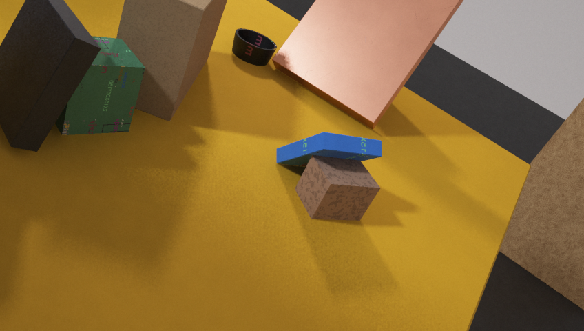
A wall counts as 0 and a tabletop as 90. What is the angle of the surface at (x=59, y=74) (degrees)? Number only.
0
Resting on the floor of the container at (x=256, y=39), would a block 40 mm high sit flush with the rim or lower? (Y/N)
N.
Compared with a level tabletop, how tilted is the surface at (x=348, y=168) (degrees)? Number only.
0
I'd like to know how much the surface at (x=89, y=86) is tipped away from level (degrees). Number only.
90
